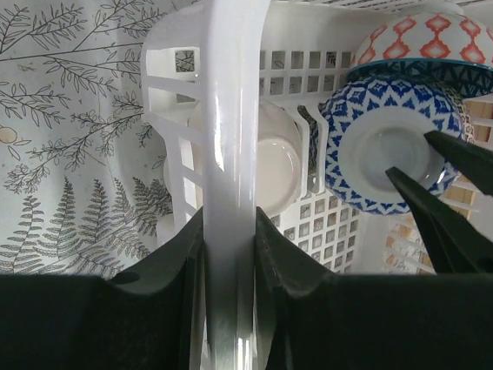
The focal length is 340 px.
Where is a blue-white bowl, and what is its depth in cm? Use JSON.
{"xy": [379, 117], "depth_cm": 22.9}
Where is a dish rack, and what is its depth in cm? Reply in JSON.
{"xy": [281, 23], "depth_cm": 25.0}
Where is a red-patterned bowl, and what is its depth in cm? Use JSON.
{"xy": [436, 43], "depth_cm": 21.8}
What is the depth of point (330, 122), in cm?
24.6
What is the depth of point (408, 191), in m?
0.205
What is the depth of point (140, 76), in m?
0.217
